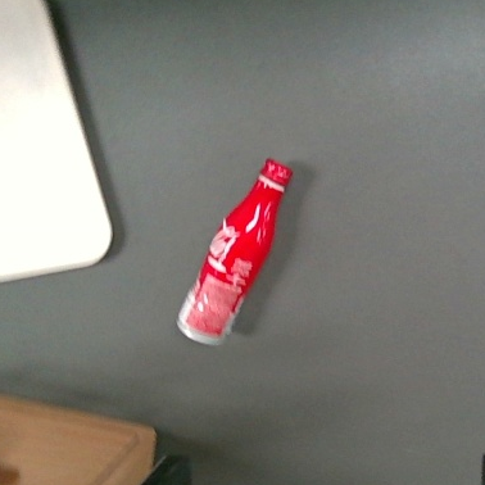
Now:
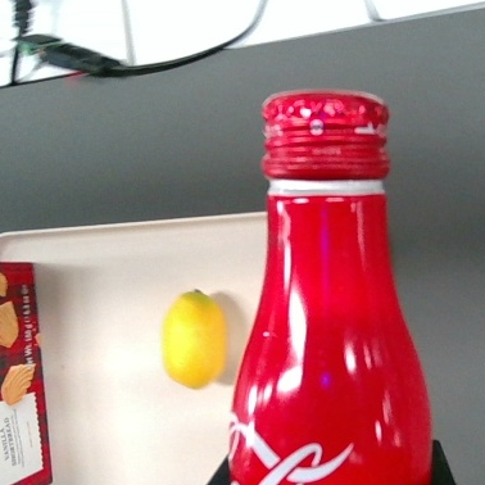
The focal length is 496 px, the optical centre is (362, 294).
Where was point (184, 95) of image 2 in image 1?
out of view
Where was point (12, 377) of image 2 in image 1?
out of view
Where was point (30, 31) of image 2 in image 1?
out of view
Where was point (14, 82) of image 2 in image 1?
out of view
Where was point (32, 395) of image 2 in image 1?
out of view
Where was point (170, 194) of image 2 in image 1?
out of view
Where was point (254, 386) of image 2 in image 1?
moved
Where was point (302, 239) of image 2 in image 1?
moved
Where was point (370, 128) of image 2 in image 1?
moved
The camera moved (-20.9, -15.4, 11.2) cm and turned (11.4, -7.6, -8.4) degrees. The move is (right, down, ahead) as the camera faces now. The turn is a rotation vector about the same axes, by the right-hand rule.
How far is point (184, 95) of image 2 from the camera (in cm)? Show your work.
In image 1: out of view, so can't triangulate
Depth ≈ 44.5 cm
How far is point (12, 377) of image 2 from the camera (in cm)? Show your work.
In image 1: out of view, so can't triangulate
Depth ≈ 43.0 cm
